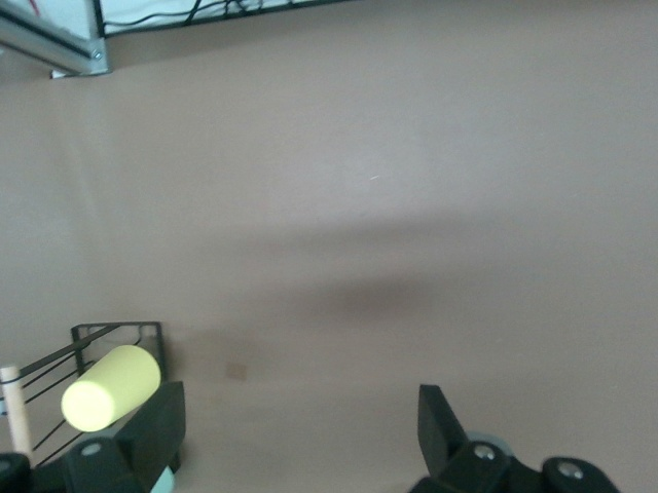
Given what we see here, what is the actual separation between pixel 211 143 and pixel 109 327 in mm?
290

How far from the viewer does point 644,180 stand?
0.462 m

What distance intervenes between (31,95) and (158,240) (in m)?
0.257

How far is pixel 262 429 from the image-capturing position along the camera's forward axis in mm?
559

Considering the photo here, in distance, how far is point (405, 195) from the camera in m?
0.494

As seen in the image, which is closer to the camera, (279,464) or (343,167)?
(343,167)

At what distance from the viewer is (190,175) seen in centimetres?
52.0

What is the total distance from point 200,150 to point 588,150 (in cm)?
47.4

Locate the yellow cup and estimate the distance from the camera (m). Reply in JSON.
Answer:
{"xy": [111, 386], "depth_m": 0.431}

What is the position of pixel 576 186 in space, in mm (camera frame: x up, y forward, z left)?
(74, 471, -292)

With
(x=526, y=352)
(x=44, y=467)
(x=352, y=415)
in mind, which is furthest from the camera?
(x=352, y=415)

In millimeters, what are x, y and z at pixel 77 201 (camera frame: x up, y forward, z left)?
(64, 541, 349)

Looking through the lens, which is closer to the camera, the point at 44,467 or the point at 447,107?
the point at 44,467

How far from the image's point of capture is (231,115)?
1.652ft

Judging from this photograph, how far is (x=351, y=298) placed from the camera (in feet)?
1.704

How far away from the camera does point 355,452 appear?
548 mm

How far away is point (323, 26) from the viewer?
47.7 centimetres

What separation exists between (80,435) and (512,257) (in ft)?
2.194
